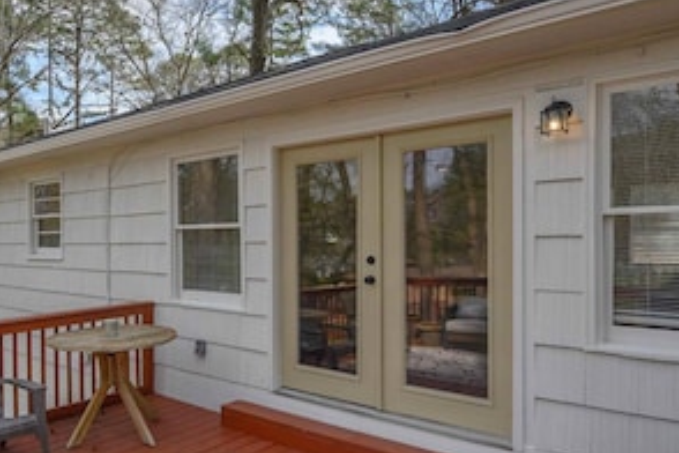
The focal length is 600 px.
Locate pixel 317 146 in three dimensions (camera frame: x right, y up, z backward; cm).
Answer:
(-20, 55, -432)

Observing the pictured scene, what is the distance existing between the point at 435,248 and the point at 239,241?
156cm

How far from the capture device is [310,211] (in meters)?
4.36

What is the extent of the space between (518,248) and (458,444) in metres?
1.14

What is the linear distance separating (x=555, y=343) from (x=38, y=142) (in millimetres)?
4708

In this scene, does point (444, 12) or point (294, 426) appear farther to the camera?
point (444, 12)

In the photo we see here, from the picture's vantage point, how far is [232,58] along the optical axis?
44.3 feet

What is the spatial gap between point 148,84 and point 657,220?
13.8 meters

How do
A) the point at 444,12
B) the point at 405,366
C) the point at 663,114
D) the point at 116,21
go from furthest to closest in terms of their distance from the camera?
the point at 116,21 → the point at 444,12 → the point at 405,366 → the point at 663,114

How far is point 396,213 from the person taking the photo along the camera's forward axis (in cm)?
395

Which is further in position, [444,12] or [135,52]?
[135,52]

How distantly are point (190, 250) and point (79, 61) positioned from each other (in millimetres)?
12333

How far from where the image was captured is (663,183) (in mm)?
3289

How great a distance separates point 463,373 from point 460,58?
175 cm

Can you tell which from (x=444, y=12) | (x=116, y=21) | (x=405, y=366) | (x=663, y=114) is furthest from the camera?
(x=116, y=21)

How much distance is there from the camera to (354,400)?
4.10 meters

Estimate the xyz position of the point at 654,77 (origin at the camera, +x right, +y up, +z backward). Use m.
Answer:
(1.36, 0.67, -3.29)

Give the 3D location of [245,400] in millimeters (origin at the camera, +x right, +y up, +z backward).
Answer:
(-724, -1314, -4476)

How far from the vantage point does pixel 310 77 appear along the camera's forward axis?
145 inches

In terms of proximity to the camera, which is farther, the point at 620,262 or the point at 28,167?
the point at 28,167

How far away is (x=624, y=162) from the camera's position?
11.0 feet

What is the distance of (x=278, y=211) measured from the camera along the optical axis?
4442 mm

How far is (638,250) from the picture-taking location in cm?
336
